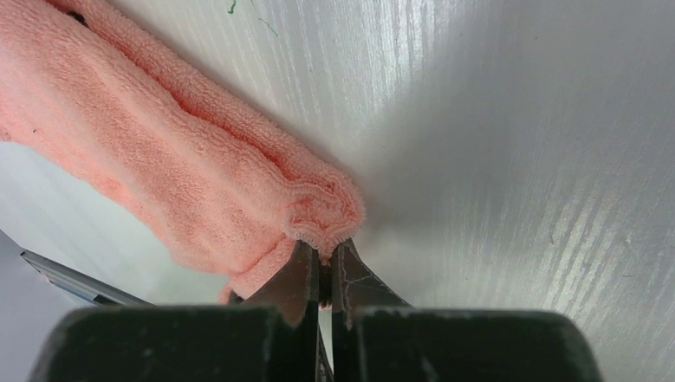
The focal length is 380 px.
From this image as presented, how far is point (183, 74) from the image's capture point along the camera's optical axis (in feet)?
0.45

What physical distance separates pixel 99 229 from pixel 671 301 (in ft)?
1.22

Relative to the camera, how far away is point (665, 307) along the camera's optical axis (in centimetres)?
11.7

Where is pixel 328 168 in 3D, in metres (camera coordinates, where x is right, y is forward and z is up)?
(-0.003, 0.138, 0.008)

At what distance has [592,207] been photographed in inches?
4.16

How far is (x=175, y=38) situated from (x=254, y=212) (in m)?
0.07

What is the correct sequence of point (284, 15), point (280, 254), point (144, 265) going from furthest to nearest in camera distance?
point (144, 265) → point (280, 254) → point (284, 15)

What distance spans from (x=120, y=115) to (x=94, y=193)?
0.481ft

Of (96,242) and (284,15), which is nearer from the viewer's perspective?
(284,15)

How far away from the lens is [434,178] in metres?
0.12

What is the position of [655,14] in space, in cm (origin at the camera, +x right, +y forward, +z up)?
(6.1, 7.3, 3.4)

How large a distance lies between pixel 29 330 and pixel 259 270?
2.447ft

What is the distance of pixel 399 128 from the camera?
116 millimetres

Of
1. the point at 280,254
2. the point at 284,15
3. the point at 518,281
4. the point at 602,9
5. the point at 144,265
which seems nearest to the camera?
the point at 602,9

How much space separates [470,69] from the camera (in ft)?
0.31

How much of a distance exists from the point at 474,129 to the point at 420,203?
0.04m

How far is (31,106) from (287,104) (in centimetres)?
14.0

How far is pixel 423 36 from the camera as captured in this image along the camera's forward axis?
9.5 centimetres

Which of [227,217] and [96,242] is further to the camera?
[96,242]

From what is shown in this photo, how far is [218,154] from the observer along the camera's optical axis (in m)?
0.14

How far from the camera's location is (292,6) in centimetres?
10.5

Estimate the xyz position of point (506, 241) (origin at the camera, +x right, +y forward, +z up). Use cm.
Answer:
(5.7, 12.8, -1.7)
